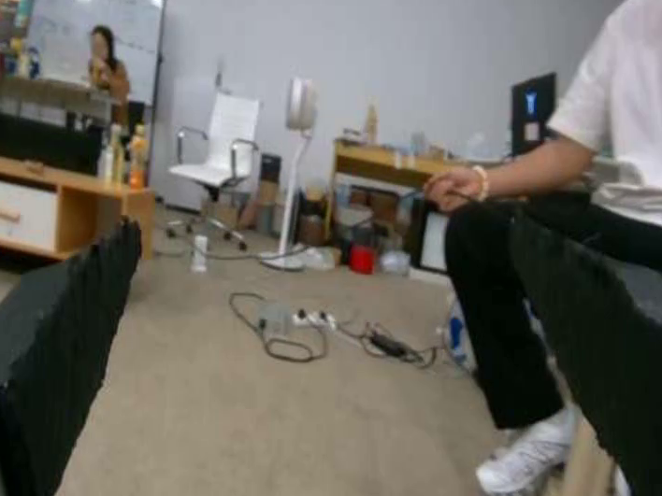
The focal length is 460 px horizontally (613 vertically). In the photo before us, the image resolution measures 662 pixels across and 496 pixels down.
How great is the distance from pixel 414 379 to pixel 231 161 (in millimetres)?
1848

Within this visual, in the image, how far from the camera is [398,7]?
4.365 meters

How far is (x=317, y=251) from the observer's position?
326.3 centimetres

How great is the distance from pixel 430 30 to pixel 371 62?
0.595 m

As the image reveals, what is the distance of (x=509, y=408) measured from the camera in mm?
1053

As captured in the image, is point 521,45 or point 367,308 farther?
point 521,45

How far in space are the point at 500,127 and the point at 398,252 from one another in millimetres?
1660

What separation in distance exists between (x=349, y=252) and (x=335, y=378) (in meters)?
1.879

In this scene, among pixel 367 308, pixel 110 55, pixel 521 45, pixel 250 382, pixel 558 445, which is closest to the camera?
pixel 558 445

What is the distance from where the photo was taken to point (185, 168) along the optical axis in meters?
3.142

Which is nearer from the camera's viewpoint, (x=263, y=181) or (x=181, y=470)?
(x=181, y=470)

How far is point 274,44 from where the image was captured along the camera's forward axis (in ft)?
14.316

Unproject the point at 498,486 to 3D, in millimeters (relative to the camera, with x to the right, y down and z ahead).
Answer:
(376, 404, 1070)

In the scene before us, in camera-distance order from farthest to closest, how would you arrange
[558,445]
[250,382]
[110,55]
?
[110,55] > [250,382] > [558,445]

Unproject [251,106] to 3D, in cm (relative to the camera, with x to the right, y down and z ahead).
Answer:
(-60.8, -81.9, 340.5)

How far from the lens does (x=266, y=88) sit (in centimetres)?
439.0

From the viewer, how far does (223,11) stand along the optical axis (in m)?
4.326

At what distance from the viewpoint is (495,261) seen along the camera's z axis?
1.023 meters

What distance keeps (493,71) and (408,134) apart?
2.980ft

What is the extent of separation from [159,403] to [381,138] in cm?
349.4

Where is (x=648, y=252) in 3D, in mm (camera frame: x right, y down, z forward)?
(610, 6, 931)

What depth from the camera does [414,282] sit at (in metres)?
3.373
